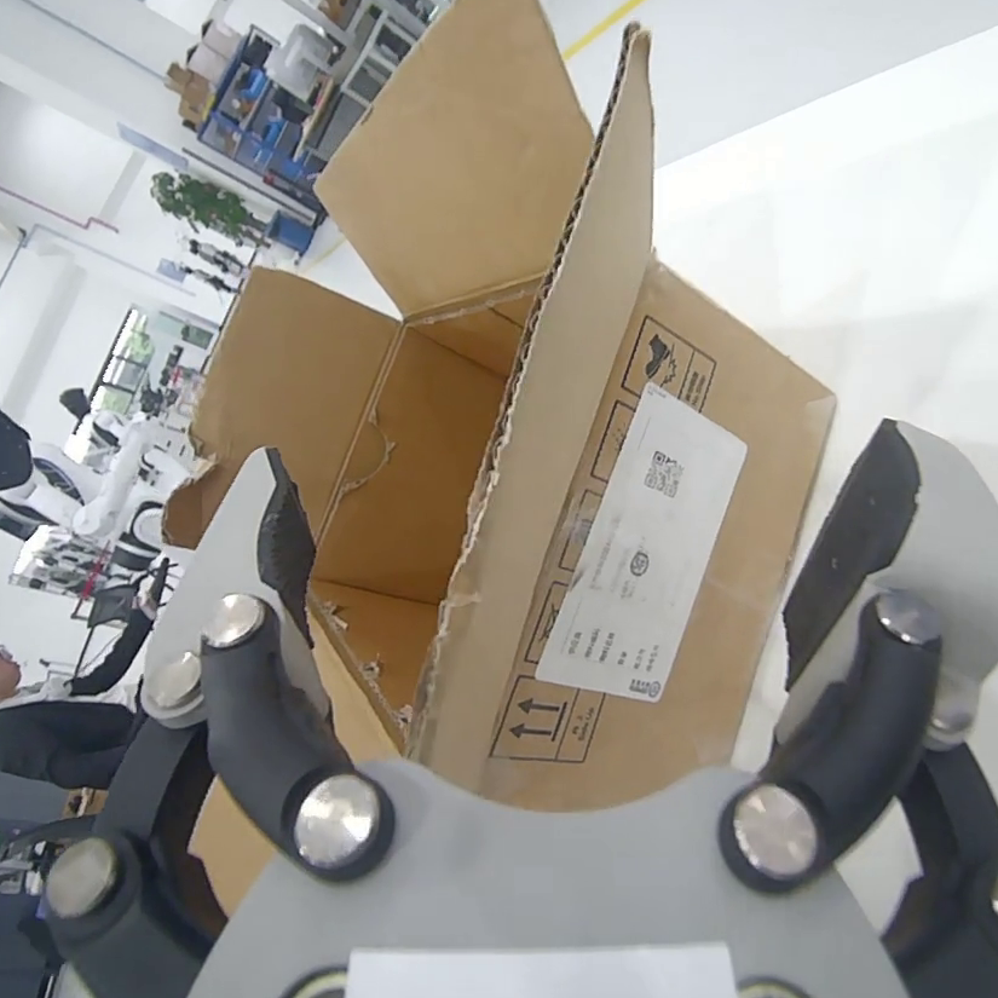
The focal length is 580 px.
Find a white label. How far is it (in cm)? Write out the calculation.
Pixel: (621, 622)
Opposite edges: (596, 690), (701, 414)
Apparent size = √((701 - 596)² + (690 - 414)²) = 295 px
Physical size ≈ 12.3 cm
Depth = focal length · physical size / apparent size = 580 · 12.3 / 295 = 24.2 cm
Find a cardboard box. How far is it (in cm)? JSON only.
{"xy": [449, 444], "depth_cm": 54.1}
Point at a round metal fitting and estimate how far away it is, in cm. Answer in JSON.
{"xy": [84, 875], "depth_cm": 5.4}
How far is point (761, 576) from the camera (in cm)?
29.0
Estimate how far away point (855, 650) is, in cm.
7.3
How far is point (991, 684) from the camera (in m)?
0.23
